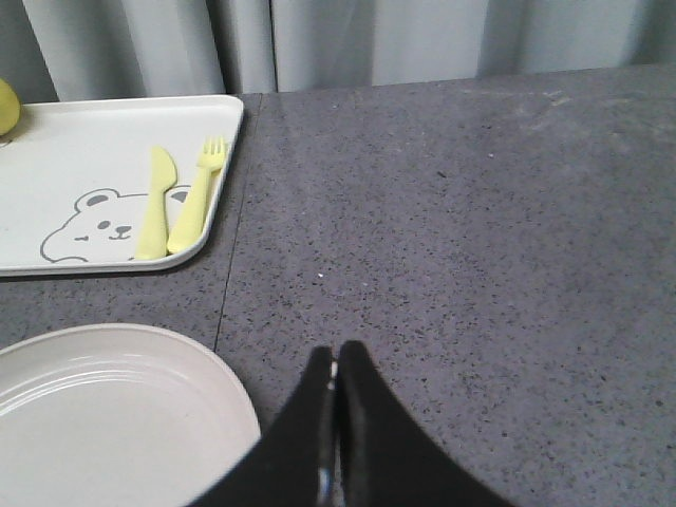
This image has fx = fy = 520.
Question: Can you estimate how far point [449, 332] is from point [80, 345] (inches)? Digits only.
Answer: 8.4

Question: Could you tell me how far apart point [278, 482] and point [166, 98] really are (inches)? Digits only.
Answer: 21.6

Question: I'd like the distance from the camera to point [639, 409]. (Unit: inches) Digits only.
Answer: 10.5

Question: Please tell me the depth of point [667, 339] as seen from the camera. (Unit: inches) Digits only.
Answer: 11.8

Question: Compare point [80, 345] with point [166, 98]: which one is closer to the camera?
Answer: point [80, 345]

